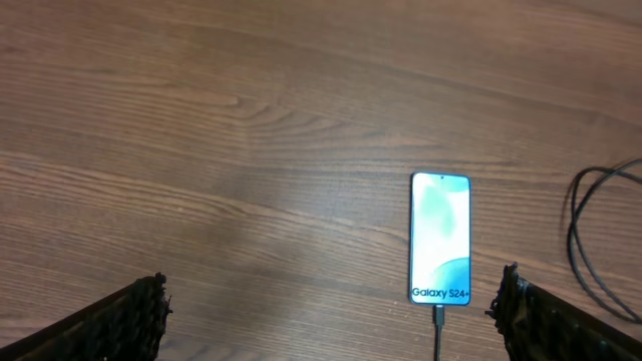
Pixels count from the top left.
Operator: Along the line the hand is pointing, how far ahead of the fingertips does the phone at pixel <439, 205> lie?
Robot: Approx. 27.6 centimeters.
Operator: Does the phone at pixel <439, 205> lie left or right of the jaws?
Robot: I'd say right.
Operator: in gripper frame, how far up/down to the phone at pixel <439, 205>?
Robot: Move 13.0 centimeters down.
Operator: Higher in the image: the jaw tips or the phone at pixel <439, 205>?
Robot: The phone at pixel <439, 205> is higher in the image.
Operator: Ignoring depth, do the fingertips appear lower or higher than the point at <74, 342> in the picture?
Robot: In the picture, the fingertips appear higher than the point at <74, 342>.
